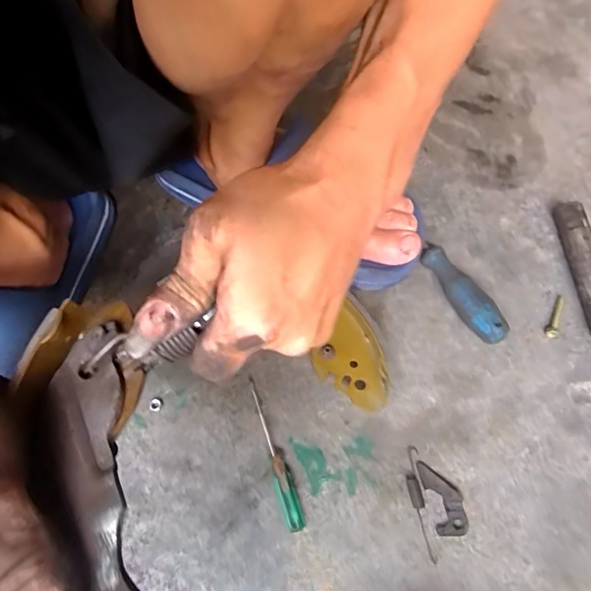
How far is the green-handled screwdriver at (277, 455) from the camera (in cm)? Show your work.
Opposite edges: (252, 377), (297, 532)
Real size parallel to the image plane ≈ 12.5 cm
Size in the image = √((297 - 252)² + (532 - 377)²) = 161 px
Focal length ≈ 470 px
Depth = focal length · real size / size in the image = 470 · 12.5 / 161 = 36.5 cm
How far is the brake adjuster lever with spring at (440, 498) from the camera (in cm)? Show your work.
Opposite edges: (408, 446), (436, 563)
Real size parallel to the image plane ≈ 8.9 cm
Size in the image = √((436 - 408)² + (563 - 446)²) = 120 px
Depth = focal length · real size / size in the image = 470 · 8.9 / 120 = 34.9 cm
